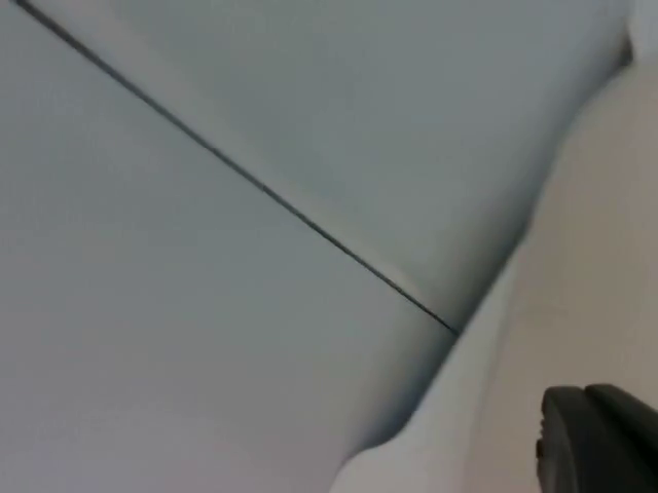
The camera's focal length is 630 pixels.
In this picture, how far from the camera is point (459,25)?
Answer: 37.6 centimeters.
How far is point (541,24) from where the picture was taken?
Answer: 43.4 centimeters.
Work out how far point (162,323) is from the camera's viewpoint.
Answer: 30.5 centimeters.
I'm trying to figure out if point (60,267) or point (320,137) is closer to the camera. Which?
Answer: Point (60,267).
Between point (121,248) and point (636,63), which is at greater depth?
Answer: Point (636,63).
